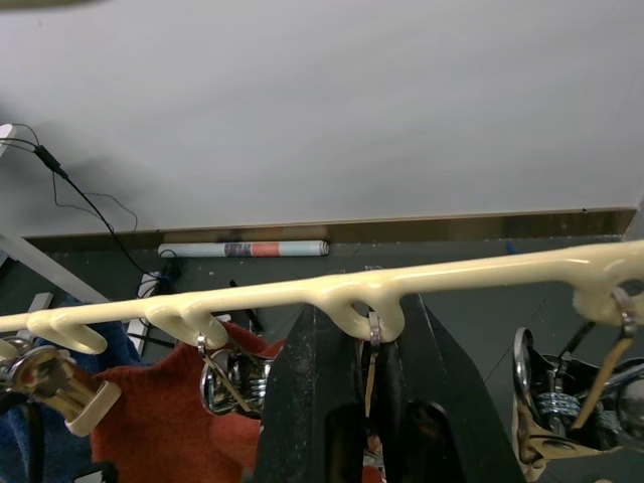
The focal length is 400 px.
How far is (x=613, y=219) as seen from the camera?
93.3cm

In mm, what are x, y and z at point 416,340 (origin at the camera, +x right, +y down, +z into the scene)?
(17, 18, 69)

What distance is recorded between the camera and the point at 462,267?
0.07 m

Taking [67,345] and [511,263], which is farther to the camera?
[67,345]

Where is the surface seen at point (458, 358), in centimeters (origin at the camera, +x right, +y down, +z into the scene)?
(2.3, 2.0, 6.7)

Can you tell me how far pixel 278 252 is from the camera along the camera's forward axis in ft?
3.59

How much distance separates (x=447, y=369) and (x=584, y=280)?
0.085 ft

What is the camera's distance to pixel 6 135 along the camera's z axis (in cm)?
83.5

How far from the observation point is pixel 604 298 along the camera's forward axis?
6.3cm

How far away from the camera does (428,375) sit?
0.06 meters

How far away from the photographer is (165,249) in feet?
3.96

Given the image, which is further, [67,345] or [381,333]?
[67,345]

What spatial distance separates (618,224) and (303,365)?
1.13 m

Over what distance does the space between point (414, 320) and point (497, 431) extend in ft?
0.07

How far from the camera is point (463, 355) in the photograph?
6.7 centimetres

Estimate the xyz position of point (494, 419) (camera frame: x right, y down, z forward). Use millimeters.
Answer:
(27, 28, 61)

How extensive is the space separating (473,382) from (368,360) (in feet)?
0.06

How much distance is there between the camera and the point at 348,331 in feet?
0.23

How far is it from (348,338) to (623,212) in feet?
3.62

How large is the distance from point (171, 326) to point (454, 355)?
0.06m

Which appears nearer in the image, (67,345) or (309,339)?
(309,339)
